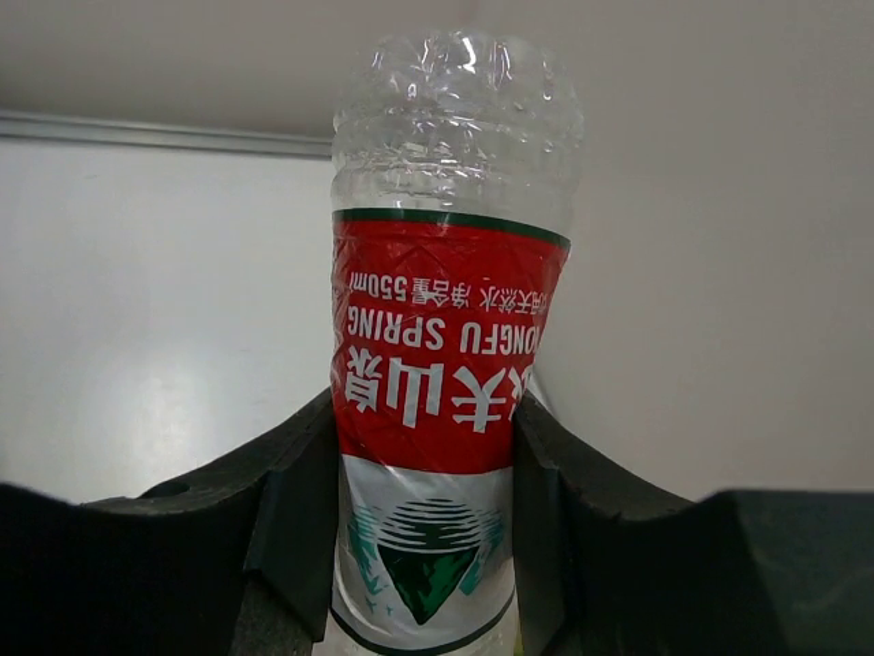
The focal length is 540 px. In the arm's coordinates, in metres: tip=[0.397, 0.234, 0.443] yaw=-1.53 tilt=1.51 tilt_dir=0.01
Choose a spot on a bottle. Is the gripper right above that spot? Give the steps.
Bottle: at (459, 123)
Where the gripper would land: (428, 392)
Gap right in the image ≈ -0.022 m (as if seen from straight overhead; perspective puts the point's pixel right of the landing spot)
Gap up in the image ≈ 0.019 m
Image right, in the arm's axes = (cos(yaw), sin(yaw)) = (cos(-1.53), sin(-1.53)) = (0.041, -0.999)
Image up, in the arm's axes = (-sin(yaw), cos(yaw)) = (0.999, 0.041)
Move = gap right × image right + gap up × image up = -0.022 × (0.041, -0.999) + 0.019 × (0.999, 0.041) = (0.018, 0.023) m
Target = tip + move = (0.397, 0.234) + (0.018, 0.023) = (0.415, 0.257) m
Length of the move = √(0.018² + 0.023²) = 0.029 m
Lined up (within 0.02 m)? 0.029 ≥ 0.02, so no
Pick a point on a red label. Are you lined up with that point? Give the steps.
Red label: at (444, 294)
Where the gripper would land: (428, 392)
Gap right in the image ≈ -0.016 m (as if seen from straight overhead; perspective puts the point's pixel right of the landing spot)
Gap up in the image ≈ -0.006 m (as if seen from straight overhead; perspective puts the point's pixel above the landing spot)
Image right, in the arm's axes = (cos(yaw), sin(yaw)) = (cos(-1.53), sin(-1.53)) = (0.041, -0.999)
Image up, in the arm's axes = (-sin(yaw), cos(yaw)) = (0.999, 0.041)
Move = gap right × image right + gap up × image up = -0.016 × (0.041, -0.999) + (-0.006) × (0.999, 0.041) = (-0.007, 0.016) m
Target = tip + move = (0.397, 0.234) + (-0.007, 0.016) = (0.390, 0.250) m
Length of the move = √((-0.007)² + 0.016²) = 0.017 m
Lined up (within 0.02 m)? 0.017 < 0.02, so yes
